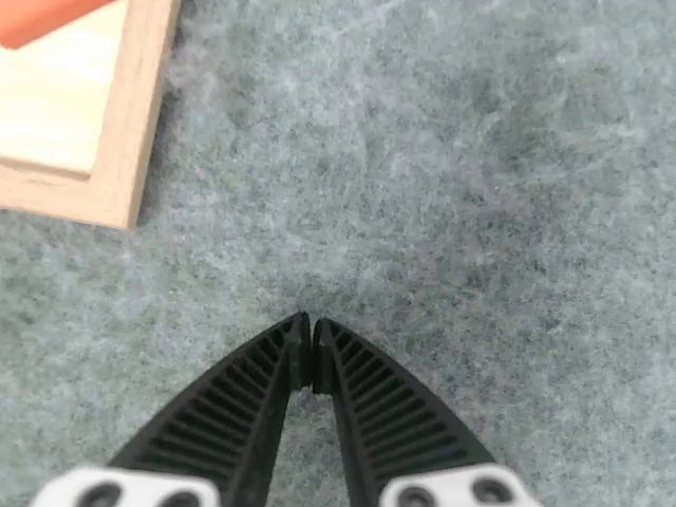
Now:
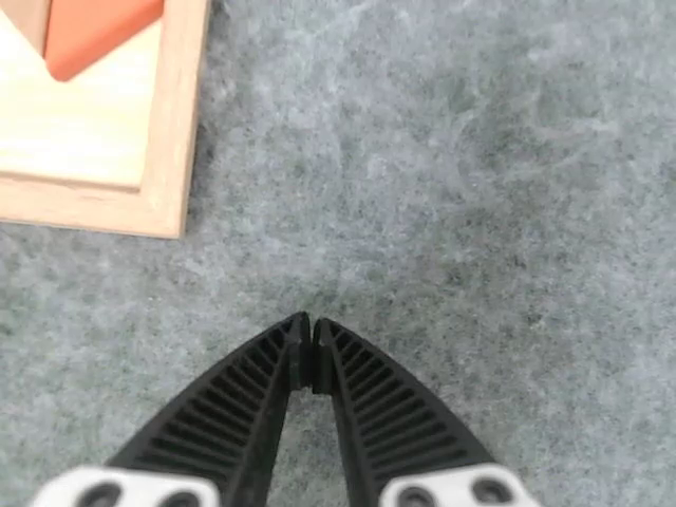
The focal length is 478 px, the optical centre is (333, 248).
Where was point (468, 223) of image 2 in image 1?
[489, 226]
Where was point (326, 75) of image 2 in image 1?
[352, 73]
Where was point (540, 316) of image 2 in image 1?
[558, 321]
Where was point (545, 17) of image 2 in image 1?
[573, 20]
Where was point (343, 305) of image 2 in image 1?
[362, 304]
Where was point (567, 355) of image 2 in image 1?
[584, 361]
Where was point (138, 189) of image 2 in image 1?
moved
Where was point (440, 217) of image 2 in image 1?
[462, 218]
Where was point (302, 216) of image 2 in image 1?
[323, 213]
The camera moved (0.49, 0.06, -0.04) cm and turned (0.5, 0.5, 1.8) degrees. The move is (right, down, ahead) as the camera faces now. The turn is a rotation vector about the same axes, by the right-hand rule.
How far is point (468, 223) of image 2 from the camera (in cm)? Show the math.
In image 1: (489, 226)
Lens distortion: small
With the camera's turn undone = (489, 226) rotated by (-0.5, -0.5, -1.8) degrees = (484, 225)
Parallax in x = 484 − 468 = 16 px
Pixels from centre = 484 − 333 = 151 px
Depth = (focal length × move right − pixels from centre × move ahead) ÷ parallax = (478 × 0.49 − 151 × (-0.04)) ÷ 16 = (234.22 − (-6.04)) ÷ 16 = 240.26 ÷ 16 = 15.0 cm
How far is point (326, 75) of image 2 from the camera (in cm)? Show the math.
In image 1: (352, 73)
Lens distortion: small
With the camera's turn undone = (352, 73) rotated by (-0.5, -0.5, -1.8) degrees = (342, 77)
Parallax in x = 342 − 326 = 16 px
Pixels from centre = 342 − 333 = 9 px
Depth = (focal length × move right − pixels from centre × move ahead) ÷ parallax = (478 × 0.49 − 9 × (-0.04)) ÷ 16 = (234.22 − (-0.36)) ÷ 16 = 234.58 ÷ 16 = 14.7 cm
